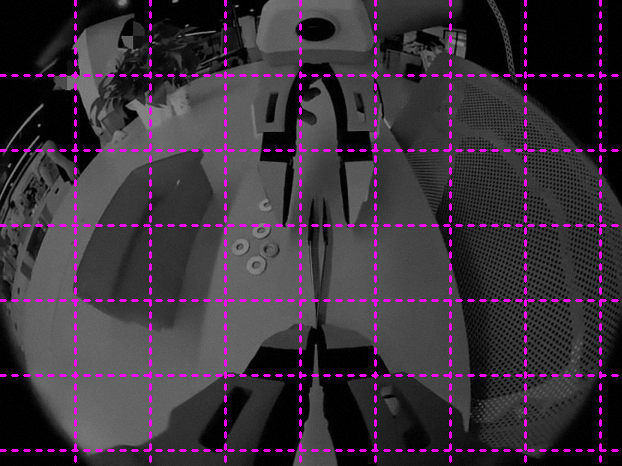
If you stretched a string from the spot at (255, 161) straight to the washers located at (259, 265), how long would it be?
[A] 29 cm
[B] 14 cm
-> B
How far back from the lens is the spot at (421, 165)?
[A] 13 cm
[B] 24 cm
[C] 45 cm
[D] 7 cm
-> B
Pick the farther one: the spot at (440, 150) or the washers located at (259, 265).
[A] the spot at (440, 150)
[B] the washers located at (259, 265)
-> A
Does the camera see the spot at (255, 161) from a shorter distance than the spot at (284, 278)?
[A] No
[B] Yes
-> A
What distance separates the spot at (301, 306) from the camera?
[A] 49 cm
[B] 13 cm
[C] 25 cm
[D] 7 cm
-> B
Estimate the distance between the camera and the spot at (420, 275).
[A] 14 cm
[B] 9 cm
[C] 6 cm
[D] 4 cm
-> A
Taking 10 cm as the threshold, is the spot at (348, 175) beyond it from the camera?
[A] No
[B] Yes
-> B
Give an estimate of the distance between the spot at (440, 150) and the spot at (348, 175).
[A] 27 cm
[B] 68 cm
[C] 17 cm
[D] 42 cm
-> C
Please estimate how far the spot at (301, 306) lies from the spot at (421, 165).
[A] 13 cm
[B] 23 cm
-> B
